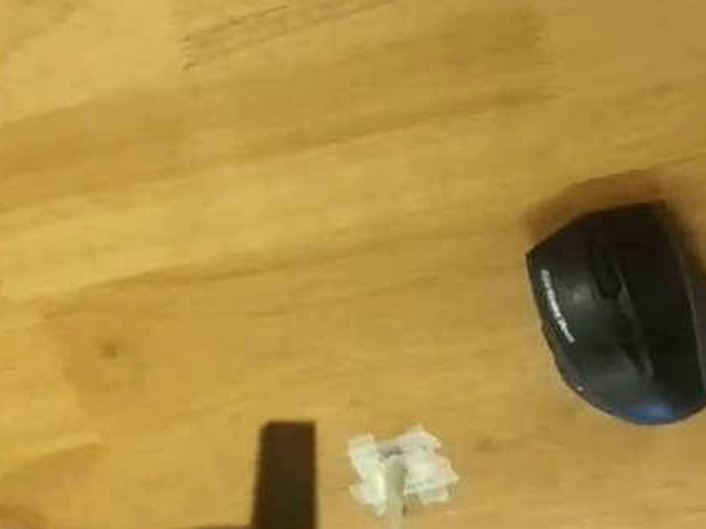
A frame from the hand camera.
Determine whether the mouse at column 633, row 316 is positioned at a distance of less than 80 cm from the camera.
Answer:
yep
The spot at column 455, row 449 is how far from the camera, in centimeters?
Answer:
The spot at column 455, row 449 sits about 54.7 cm away.
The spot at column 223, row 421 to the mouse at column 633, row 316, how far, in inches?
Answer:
It's about 7.4 in.
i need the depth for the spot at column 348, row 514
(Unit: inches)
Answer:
Depth: 22.4 in.
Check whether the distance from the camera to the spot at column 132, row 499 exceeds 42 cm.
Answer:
yep
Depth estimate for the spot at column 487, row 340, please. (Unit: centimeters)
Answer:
52.1 cm or so.
